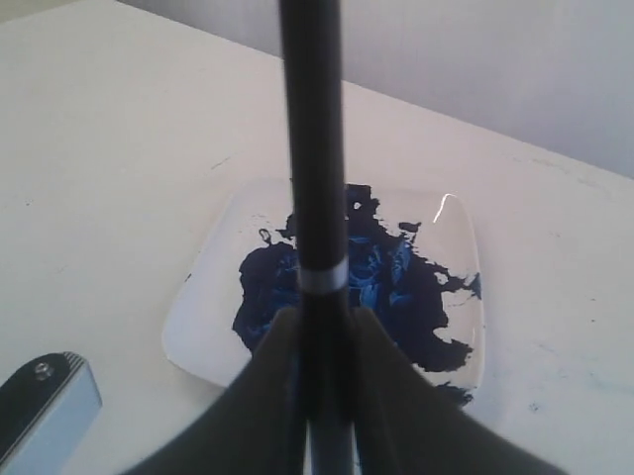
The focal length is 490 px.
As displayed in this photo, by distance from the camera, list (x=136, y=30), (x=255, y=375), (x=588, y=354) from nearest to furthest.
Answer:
1. (x=255, y=375)
2. (x=588, y=354)
3. (x=136, y=30)

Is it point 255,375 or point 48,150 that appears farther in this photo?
point 48,150

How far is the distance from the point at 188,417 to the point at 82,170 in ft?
1.146

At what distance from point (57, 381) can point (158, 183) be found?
372 mm

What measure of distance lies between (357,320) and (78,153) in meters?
0.578

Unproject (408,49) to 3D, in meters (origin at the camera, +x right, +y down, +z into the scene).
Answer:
(0.132, -0.238, 0.701)

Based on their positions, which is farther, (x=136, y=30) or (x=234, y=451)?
(x=136, y=30)

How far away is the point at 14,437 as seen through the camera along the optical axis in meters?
0.171

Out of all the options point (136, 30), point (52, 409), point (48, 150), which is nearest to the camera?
point (52, 409)

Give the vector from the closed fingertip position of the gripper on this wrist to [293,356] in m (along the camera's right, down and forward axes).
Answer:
(-0.006, -0.007, -0.026)

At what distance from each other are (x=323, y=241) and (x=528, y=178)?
1.675ft

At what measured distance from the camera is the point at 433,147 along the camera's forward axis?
1.941 ft

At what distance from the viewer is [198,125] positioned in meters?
0.643

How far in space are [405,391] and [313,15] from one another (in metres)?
0.061

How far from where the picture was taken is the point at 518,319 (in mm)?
395

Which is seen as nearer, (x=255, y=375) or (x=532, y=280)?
(x=255, y=375)

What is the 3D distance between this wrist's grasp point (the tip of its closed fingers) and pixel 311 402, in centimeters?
2.0

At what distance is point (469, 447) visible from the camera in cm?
6.3

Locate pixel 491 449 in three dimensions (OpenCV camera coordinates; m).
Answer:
(0.022, 0.030, 0.062)

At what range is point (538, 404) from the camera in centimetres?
34.1

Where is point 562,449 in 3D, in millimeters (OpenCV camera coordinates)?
(158, 150, 316)

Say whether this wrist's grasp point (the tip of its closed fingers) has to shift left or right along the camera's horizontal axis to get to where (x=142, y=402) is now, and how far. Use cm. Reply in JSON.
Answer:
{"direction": "left", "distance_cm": 12.4}

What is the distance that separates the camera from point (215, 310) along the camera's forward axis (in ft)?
1.320

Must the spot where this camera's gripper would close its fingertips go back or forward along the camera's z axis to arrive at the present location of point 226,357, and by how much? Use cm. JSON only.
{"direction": "forward", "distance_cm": 24.5}

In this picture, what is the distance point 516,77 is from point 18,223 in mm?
593

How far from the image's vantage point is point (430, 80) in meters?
0.704

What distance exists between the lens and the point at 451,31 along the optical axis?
25.33 inches
